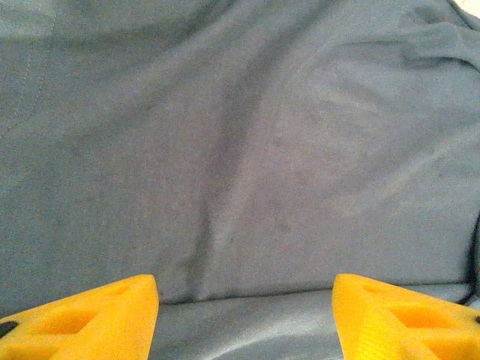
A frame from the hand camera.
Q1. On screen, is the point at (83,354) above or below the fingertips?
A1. below

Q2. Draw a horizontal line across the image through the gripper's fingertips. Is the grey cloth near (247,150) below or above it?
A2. above

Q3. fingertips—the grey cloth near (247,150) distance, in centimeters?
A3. 10.6

